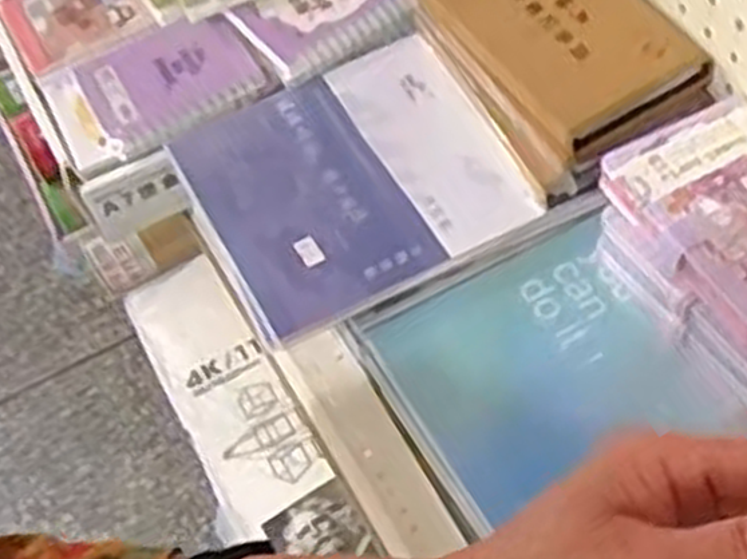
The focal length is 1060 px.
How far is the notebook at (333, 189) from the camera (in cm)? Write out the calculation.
Edge pixels: (214, 254), (485, 119)
Physical size ≈ 19.6 cm
Size in the image = √((485 − 214)² + (254 − 119)²) = 303 px
Depth = focal length × physical size ÷ size in the image = 1060 × 19.6 ÷ 303 = 68.6 cm
